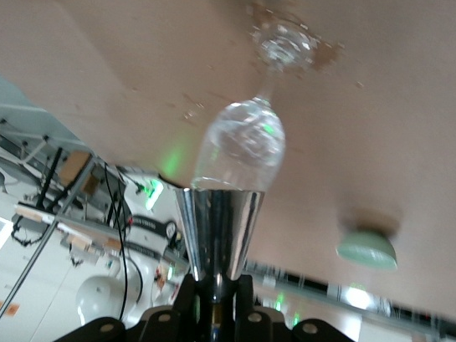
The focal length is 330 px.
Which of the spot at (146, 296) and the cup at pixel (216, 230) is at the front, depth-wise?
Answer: The cup at pixel (216, 230).
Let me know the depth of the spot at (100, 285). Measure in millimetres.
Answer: About 770 millimetres.
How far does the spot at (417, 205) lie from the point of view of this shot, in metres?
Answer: About 0.559 metres.
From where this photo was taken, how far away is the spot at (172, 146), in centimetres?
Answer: About 70.7 centimetres.
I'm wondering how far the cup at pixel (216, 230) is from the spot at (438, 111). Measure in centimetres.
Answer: About 35.4 centimetres.
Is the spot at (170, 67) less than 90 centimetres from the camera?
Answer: Yes.
